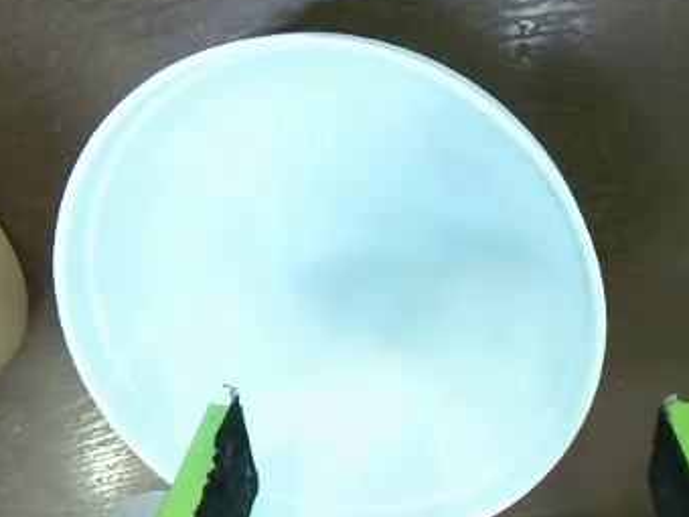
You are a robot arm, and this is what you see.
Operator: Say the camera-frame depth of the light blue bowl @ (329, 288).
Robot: ~18.0 centimeters
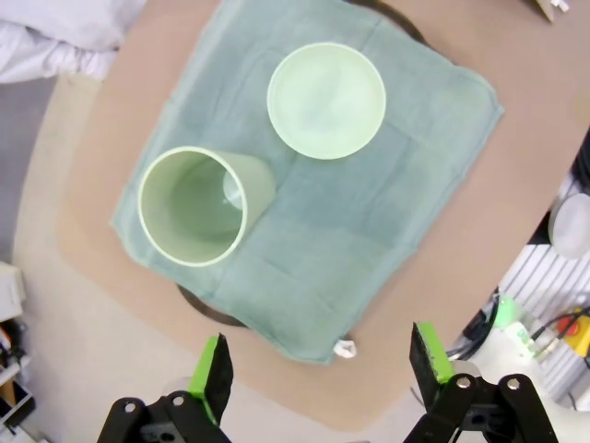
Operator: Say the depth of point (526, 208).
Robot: ~35.2 centimeters
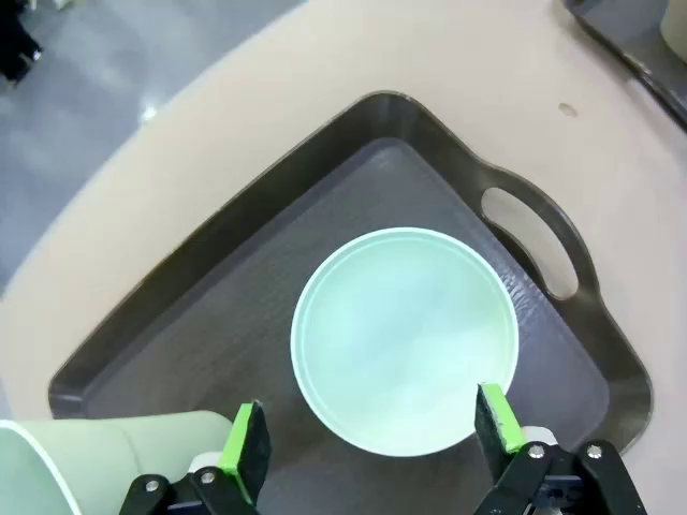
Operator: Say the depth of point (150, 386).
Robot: ~26.8 centimeters
